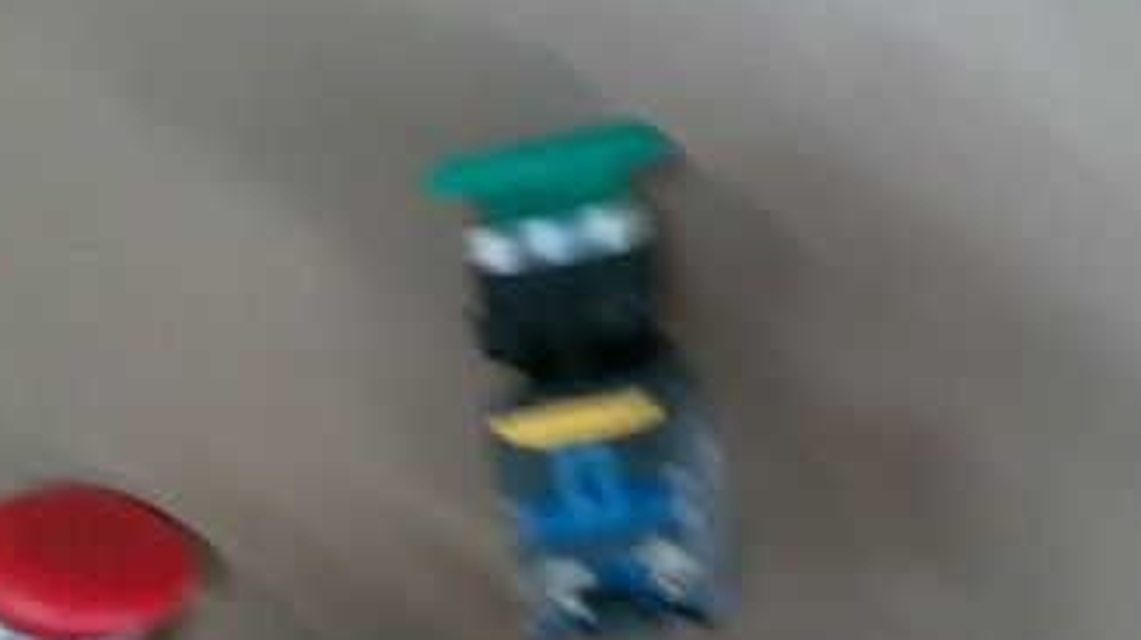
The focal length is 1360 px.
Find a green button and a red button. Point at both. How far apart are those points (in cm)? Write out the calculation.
Green button: pixel (582, 379), depth: about 20.6 cm
Red button: pixel (64, 592), depth: about 22.2 cm
Gap across the image: about 9.4 cm
Depth gap = 22.2 - 20.6 = 1.6 cm
Distance = sqrt(gap across the image^2 + depth gap^2) = sqrt(9.4^2 + 1.6^2) = 9.5 cm
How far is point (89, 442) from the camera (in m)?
0.249
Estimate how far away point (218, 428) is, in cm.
24.6
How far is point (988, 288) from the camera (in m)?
0.229
